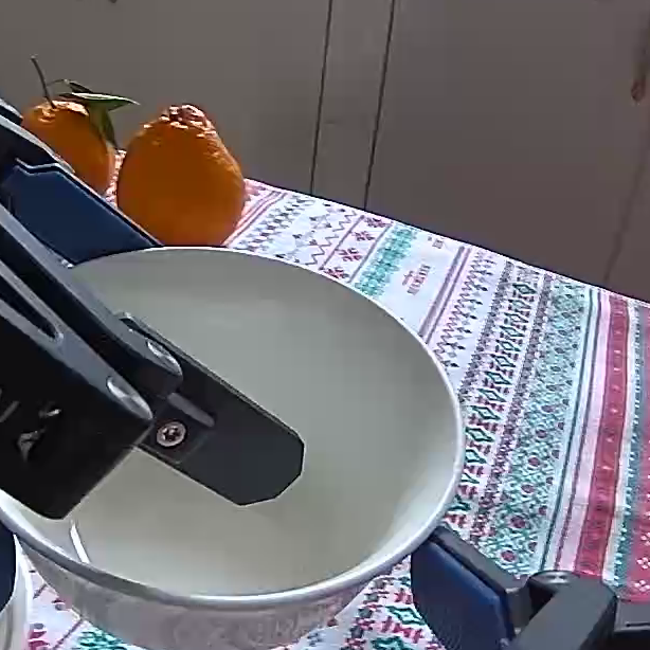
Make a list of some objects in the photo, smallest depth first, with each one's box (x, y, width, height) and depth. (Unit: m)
1. orange fruit: [116, 105, 131, 141], 0.463 m
2. orange fruit: [22, 98, 93, 97], 0.496 m

